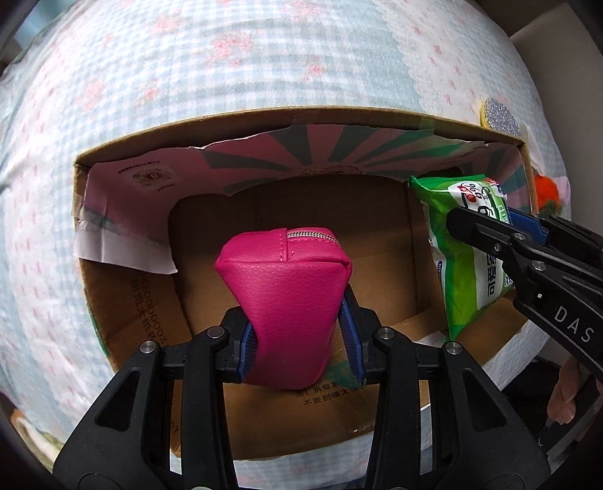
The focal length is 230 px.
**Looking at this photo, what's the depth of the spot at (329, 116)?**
90 millimetres

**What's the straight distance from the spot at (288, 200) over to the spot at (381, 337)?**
123 millimetres

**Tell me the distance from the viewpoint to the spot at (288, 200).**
173 millimetres

